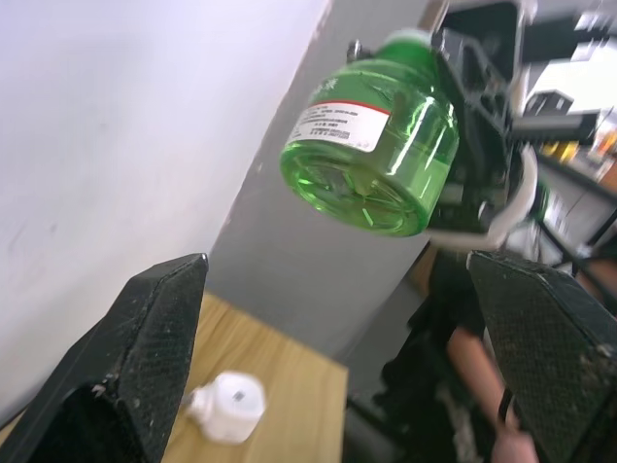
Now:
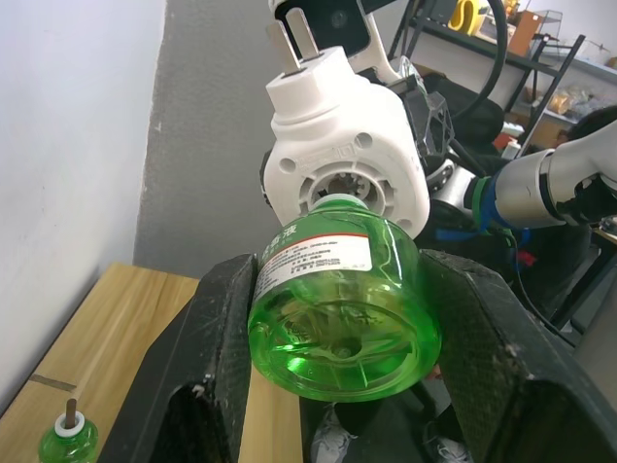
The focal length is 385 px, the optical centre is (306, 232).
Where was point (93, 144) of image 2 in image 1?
[208, 160]
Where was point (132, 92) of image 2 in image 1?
[250, 128]
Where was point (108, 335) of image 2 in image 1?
hidden
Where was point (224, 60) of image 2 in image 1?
hidden
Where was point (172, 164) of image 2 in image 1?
[260, 205]
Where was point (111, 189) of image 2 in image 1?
[205, 208]
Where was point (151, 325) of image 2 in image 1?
[202, 349]
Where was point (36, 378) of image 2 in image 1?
hidden
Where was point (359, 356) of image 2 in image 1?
moved
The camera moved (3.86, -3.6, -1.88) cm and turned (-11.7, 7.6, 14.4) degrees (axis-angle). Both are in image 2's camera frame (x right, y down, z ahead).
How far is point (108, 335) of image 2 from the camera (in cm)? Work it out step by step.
Match in image 1: hidden, so can't triangulate
Depth by eye ≈ 45.1 cm
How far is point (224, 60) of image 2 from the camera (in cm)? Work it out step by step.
Match in image 1: hidden, so can't triangulate
Depth by eye ≈ 63.3 cm
